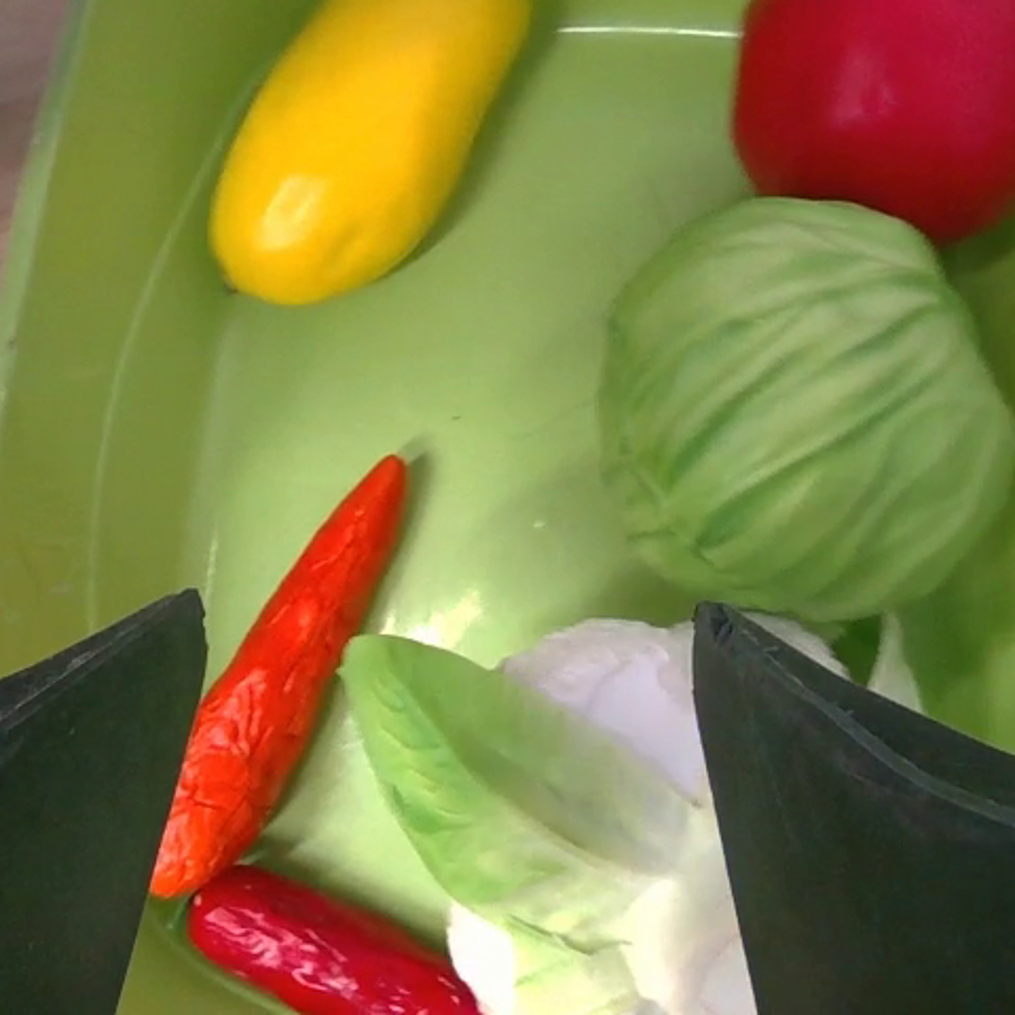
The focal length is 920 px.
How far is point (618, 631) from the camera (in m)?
0.194
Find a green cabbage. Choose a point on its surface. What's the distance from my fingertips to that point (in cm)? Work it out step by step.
Where the fingertips would meet: at (442, 618), depth ≈ 14.9 cm
Green cabbage: at (802, 402), depth ≈ 17.2 cm
Forward = object depth - fingertip depth = 17.2 - 14.9 = 2.3 cm
Right of the fingertips ≈ 6.7 cm
Down from the fingertips ≈ -3.8 cm
Total distance = √(forward² + right² + down²) = √(2.3² + 6.7² + (-3.8)²) = 8.0 cm
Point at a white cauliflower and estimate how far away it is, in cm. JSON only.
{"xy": [622, 696], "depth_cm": 18.1}
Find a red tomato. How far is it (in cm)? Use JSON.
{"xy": [908, 94], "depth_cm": 19.5}
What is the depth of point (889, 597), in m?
0.183
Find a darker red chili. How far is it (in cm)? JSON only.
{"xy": [307, 952], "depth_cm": 26.2}
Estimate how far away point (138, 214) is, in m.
0.270
